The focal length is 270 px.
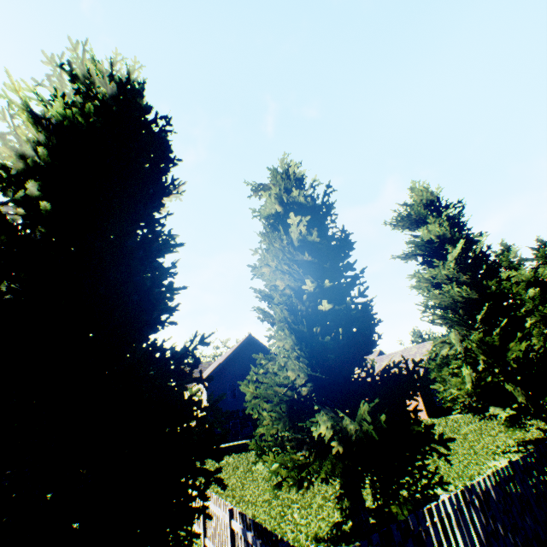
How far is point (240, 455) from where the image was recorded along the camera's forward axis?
2211cm

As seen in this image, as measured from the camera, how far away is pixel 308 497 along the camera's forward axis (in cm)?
959

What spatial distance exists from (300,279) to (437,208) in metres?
11.8

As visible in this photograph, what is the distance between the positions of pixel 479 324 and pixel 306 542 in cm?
1131

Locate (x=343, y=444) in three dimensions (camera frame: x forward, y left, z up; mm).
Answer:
(6090, -1551, -3816)

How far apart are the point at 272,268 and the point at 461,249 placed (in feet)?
31.8

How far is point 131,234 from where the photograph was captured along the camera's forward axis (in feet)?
13.3

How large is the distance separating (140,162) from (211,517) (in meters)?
6.68

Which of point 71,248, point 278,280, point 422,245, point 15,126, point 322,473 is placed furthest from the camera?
point 422,245

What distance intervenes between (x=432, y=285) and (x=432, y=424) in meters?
8.89

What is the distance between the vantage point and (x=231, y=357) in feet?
100

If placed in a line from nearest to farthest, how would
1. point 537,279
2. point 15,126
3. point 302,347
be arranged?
point 15,126 < point 302,347 < point 537,279

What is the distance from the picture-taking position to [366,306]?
8.70 meters

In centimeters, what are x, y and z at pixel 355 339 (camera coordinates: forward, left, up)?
(766, -228, -185)

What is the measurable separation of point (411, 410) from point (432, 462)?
6.45m

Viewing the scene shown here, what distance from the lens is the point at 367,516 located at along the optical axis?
6.84 metres

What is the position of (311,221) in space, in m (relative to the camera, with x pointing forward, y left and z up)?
(9.72, -1.35, 1.84)

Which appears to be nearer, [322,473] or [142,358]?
[142,358]

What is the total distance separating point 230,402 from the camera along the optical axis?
93.1 ft

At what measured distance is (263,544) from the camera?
4.21 metres

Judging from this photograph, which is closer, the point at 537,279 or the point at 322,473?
the point at 322,473

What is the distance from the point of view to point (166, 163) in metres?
6.19

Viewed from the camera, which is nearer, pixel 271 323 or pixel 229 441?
pixel 271 323
